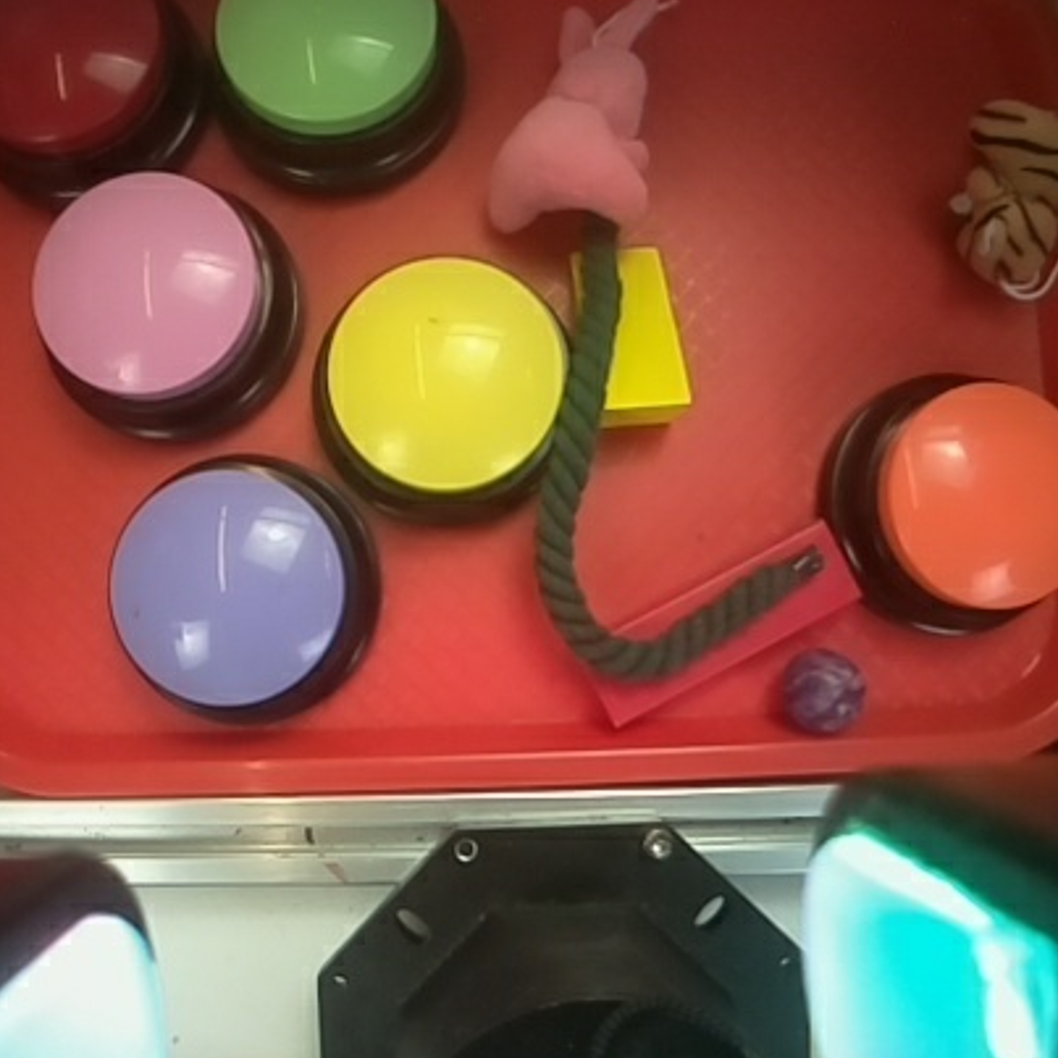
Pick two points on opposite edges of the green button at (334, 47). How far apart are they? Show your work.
Real span ≈ 6.9 cm
Endpoints: (219, 47), (434, 47)
Span in the image = 434 - 219 = 215 px
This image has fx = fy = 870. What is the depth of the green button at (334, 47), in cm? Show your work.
Distance from the camera = focal length * real span / span in the image = 870 * 6.9 / 215 = 27.9 cm
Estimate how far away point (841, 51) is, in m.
0.305
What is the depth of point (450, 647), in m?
0.290
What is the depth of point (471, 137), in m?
0.301
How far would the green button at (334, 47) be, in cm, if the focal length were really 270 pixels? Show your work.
Distance from the camera = focal length * real span / span in the image = 270 * 6.9 / 215 = 8.7 cm
